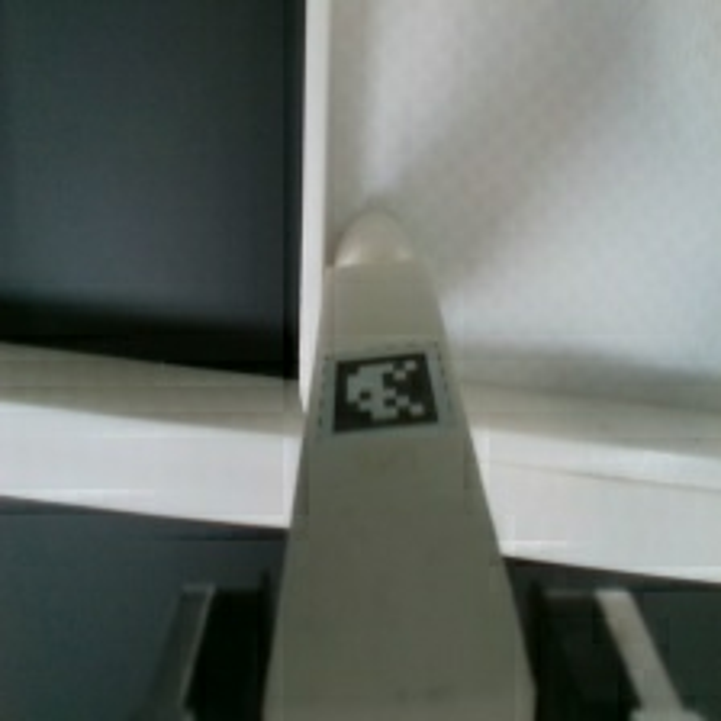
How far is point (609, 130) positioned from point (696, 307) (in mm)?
55

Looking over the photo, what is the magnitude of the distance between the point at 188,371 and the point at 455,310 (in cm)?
10.4

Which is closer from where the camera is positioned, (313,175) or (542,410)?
(313,175)

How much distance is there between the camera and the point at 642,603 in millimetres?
225

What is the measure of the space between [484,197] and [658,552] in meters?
0.096

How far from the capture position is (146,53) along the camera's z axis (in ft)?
0.584

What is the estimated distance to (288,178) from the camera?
0.614 ft

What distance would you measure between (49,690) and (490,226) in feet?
0.732

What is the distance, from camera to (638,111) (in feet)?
0.603

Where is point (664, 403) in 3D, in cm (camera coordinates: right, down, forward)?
(12.0, 1.1, 20.6)

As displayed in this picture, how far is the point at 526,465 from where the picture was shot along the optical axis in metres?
0.180

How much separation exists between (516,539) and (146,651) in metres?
0.161

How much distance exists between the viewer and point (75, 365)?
0.193 m

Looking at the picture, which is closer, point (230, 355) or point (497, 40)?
point (497, 40)

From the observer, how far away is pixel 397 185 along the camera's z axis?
18.7cm

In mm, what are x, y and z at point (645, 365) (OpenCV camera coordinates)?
(111, 2, 202)

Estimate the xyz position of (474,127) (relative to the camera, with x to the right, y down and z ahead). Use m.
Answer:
(0.039, -0.046, 0.183)

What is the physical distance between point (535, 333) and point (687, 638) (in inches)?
4.48

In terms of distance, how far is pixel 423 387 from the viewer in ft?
0.360

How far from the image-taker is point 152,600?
0.723ft

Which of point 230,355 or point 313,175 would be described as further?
point 230,355
